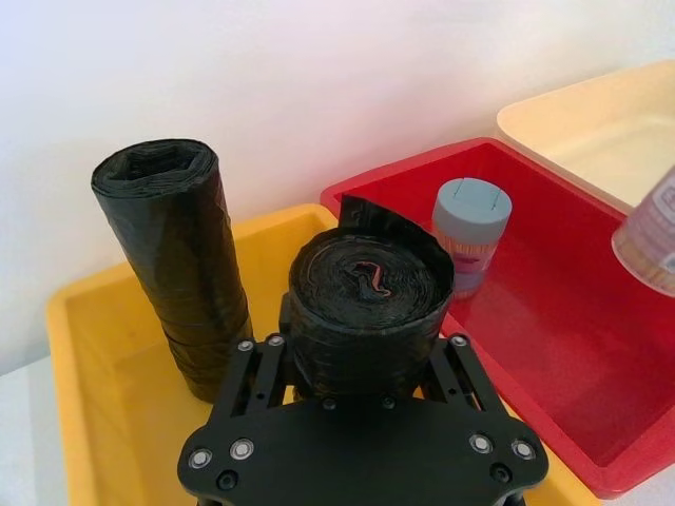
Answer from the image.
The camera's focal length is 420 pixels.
### What depth would a depth sensor at the camera report for point 133,128, in cm?
About 23.1 centimeters

### Order point 304,478 and point 514,347 by distance to the camera: which is closest?
Point 304,478

### At what distance from the camera does point 89,231 appear, in cm?
About 24.7 centimeters

### Tell me the distance from the viewpoint to point 551,421. I need it in cm.
About 18.0 centimeters

### Estimate the camera's range to point 480,284. I need it in cm.
About 31.5 centimeters

